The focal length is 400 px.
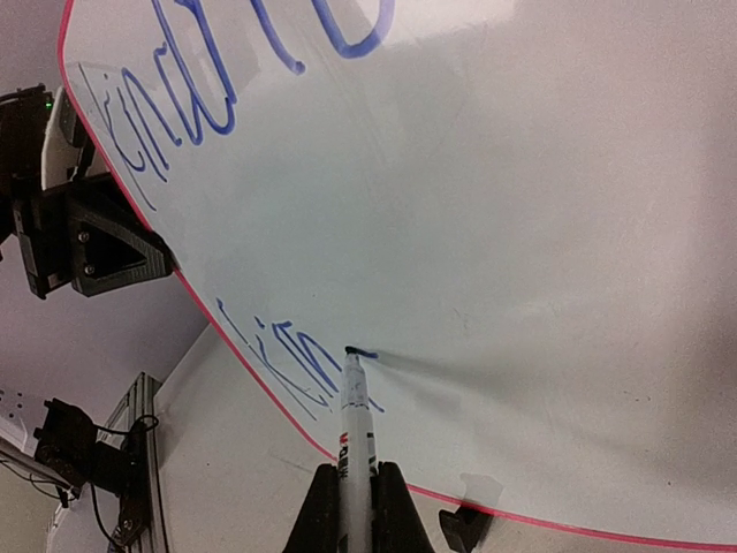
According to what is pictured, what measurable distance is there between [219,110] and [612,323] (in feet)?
0.398

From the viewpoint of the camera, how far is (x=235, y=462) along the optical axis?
0.351 metres

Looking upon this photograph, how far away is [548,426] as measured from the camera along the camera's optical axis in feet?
0.353

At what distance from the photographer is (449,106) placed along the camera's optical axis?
7.4cm

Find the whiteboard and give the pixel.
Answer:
(518,230)

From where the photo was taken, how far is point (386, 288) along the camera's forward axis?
0.116 metres

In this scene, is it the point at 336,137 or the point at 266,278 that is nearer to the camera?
the point at 336,137

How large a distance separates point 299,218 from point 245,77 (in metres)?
0.045

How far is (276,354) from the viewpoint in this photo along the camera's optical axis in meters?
0.196

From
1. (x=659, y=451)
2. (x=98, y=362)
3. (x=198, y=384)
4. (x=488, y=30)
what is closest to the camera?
(x=488, y=30)

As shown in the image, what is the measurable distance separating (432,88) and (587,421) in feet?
0.322

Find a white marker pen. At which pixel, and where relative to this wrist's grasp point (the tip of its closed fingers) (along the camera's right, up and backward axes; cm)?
(357,425), offset (-0.3, 1.2, -0.6)

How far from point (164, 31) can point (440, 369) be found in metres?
0.139

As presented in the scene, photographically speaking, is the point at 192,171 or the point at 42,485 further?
the point at 42,485

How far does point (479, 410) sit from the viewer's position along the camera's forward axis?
0.404 ft

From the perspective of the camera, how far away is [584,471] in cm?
11.1

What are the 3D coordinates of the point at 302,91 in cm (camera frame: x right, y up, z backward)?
(-1.4, 4.6, -9.0)

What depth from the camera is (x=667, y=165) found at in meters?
0.055

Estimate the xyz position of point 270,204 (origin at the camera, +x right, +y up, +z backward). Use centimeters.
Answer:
(-2.9, 2.3, -12.3)
